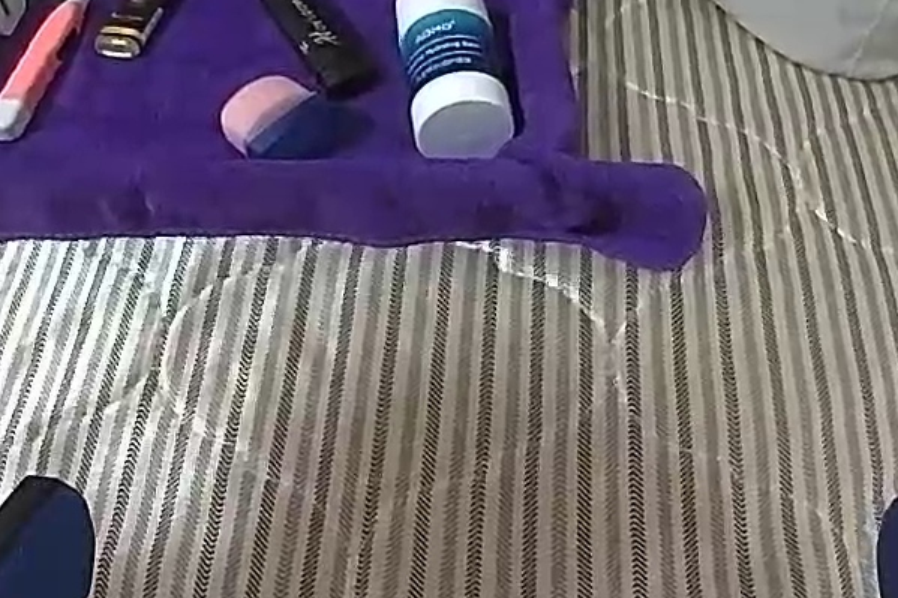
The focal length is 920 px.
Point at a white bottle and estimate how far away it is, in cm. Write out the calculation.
Location: (463, 113)
Edges: (404, 63), (496, 44)
Span in the image = sqrt((496 - 404)^2 + (63 - 44)^2) = 94 px
Physical span: about 3.5 cm
Depth = focal length * physical span / span in the image = 920 * 3.5 / 94 = 34.3 cm
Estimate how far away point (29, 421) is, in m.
0.28
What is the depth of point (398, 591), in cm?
25.2
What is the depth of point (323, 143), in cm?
34.2
